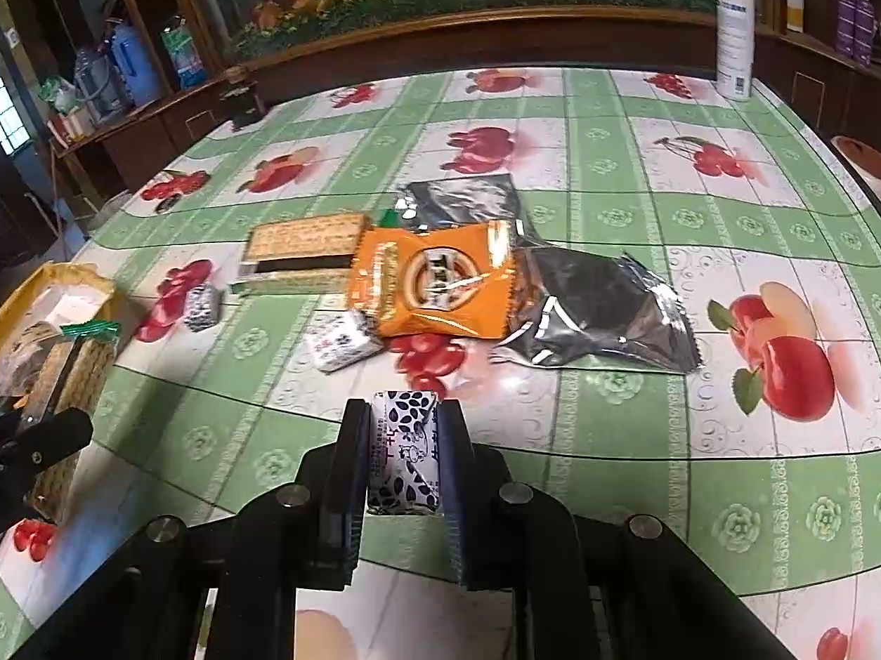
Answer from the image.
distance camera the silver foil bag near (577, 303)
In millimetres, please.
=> About 181 mm
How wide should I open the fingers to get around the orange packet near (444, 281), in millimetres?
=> About 51 mm
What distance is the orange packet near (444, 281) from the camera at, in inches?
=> About 8.5 in
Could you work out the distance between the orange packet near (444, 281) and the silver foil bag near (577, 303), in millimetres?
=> About 67 mm
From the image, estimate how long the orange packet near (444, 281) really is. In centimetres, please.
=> About 8.6 cm
